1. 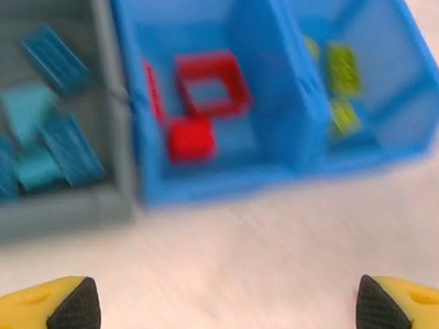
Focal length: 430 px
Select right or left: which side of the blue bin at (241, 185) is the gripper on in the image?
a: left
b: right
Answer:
a
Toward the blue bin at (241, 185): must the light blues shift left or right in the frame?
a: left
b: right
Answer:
b
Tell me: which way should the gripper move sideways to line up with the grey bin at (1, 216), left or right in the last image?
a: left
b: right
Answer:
a
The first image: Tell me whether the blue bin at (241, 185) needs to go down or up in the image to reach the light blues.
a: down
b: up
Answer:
b
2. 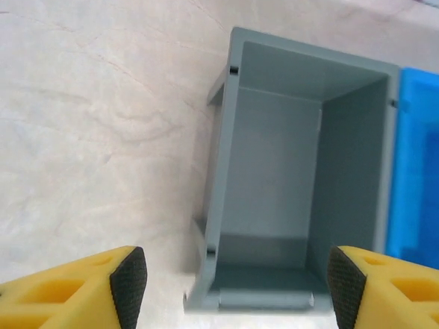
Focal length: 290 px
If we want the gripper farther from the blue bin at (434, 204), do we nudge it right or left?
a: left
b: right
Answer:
a
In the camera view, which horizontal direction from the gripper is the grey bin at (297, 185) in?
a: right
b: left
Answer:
a
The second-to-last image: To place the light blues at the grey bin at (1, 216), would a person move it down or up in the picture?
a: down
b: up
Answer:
a
